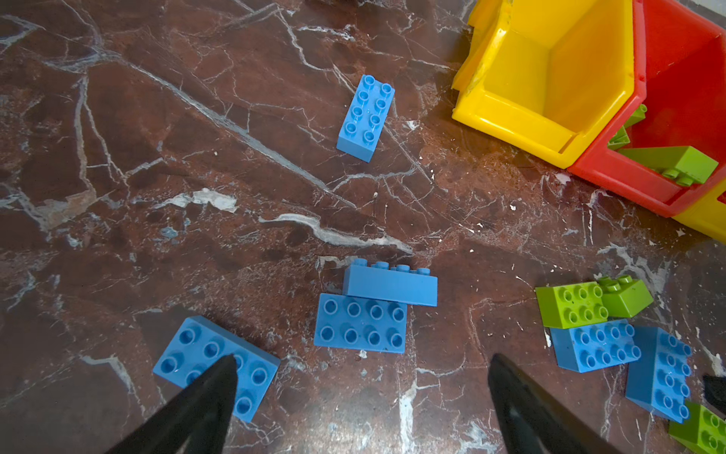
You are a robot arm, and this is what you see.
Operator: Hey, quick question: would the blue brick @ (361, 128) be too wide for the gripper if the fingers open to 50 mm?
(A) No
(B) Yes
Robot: A
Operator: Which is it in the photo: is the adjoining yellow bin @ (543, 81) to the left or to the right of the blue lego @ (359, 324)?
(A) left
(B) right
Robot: B
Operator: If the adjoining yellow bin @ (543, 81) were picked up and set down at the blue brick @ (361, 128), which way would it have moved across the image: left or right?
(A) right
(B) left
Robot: B
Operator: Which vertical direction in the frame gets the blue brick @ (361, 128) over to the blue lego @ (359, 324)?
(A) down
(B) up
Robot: A
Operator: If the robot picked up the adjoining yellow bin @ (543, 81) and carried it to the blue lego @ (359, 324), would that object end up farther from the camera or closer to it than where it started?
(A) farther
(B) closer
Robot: B
